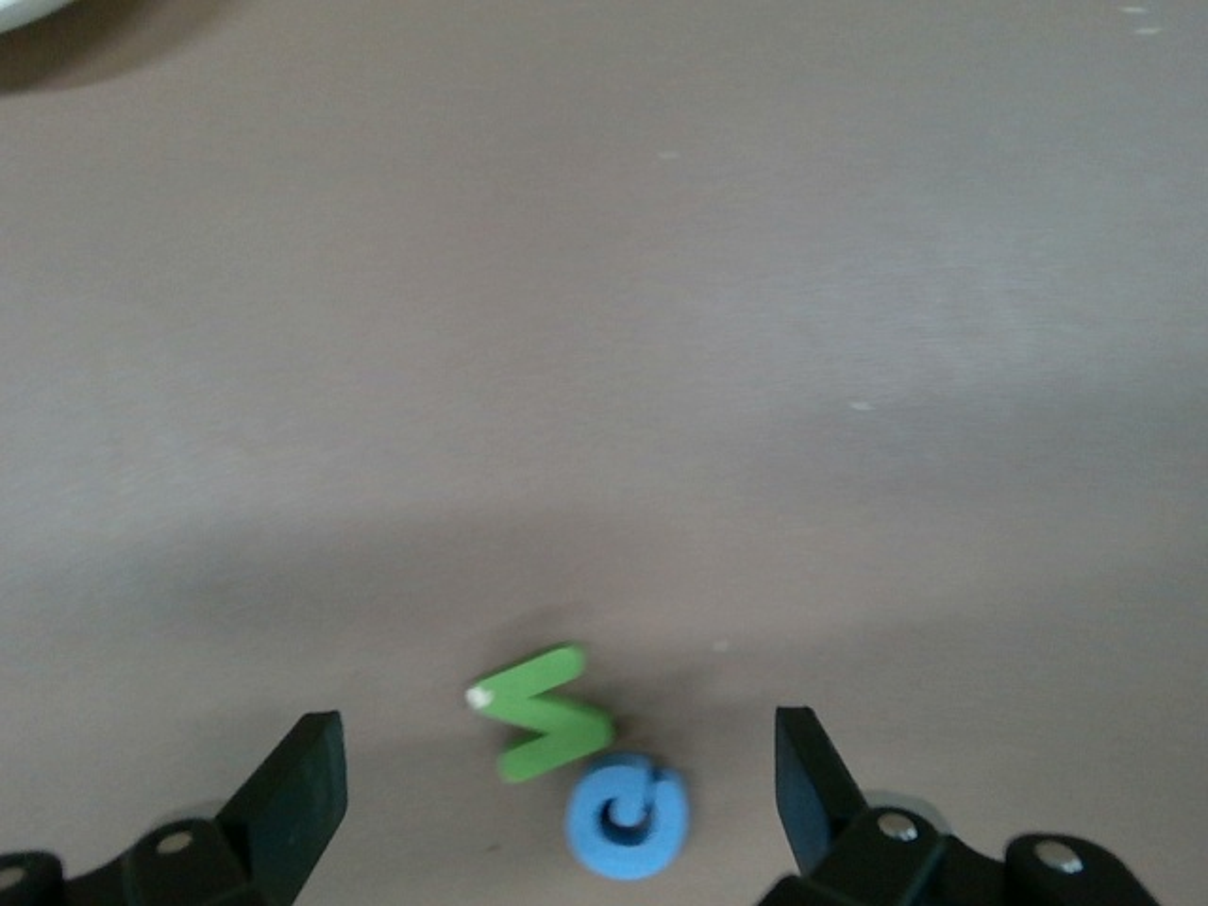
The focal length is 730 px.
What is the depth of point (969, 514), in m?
0.20
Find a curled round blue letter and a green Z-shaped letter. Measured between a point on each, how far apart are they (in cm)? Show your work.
Curled round blue letter: pixel (627, 812), depth ~ 19.6 cm
Green Z-shaped letter: pixel (572, 731), depth ~ 19.6 cm
Gap in the image plane ~ 2.6 cm
Depth gap = 19.6 - 19.6 = 0.0 cm
Total distance = sqrt(gap in the image plane**2 + depth gap**2) = sqrt(2.6**2 + 0.0**2) = 2.6 cm
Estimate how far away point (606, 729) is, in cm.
19.7
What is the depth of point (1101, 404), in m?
0.20
